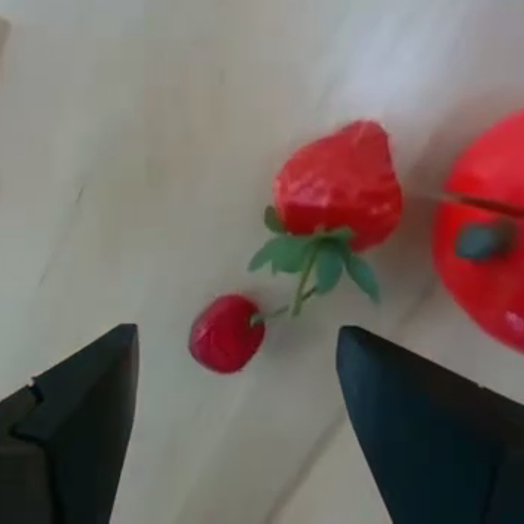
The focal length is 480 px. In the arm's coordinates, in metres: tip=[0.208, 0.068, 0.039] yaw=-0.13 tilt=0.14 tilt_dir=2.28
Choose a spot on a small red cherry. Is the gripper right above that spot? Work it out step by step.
Small red cherry: pixel (226, 333)
Going straight down, the gripper lands at: (242, 290)
Gap right in the picture: about -0.004 m
Gap up in the picture: about -0.011 m
Picture right, in the arm's axes = (cos(yaw), sin(yaw)) = (cos(-0.13), sin(-0.13)) = (0.992, -0.130)
Picture up, in the arm's axes = (-sin(yaw), cos(yaw)) = (0.130, 0.992)
Move = gap right * picture right + gap up * picture up = -0.004 * (0.992, -0.130) + (-0.011) * (0.130, 0.992) = (-0.005, -0.010) m
Target = tip + move = (0.208, 0.068) + (-0.005, -0.010) = (0.203, 0.058) m
Distance to move = sqrt((-0.005)^2 + (-0.010)^2) = 0.011 m
Lined up (within 0.02 m)? 0.011 < 0.02, so yes
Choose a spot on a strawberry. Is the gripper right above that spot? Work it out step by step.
Strawberry: pixel (337, 183)
Going straight down, the gripper lands at: (242, 290)
Gap right in the picture: about 0.022 m
Gap up in the picture: about 0.035 m
Picture right, in the arm's axes = (cos(yaw), sin(yaw)) = (cos(-0.13), sin(-0.13)) = (0.992, -0.130)
Picture up, in the arm's axes = (-sin(yaw), cos(yaw)) = (0.130, 0.992)
Move = gap right * picture right + gap up * picture up = 0.022 * (0.992, -0.130) + 0.035 * (0.130, 0.992) = (0.026, 0.032) m
Target = tip + move = (0.208, 0.068) + (0.026, 0.032) = (0.234, 0.100) m
Distance to move = sqrt(0.026^2 + 0.032^2) = 0.041 m
Lined up (within 0.02 m)? 0.041 >= 0.02, so no
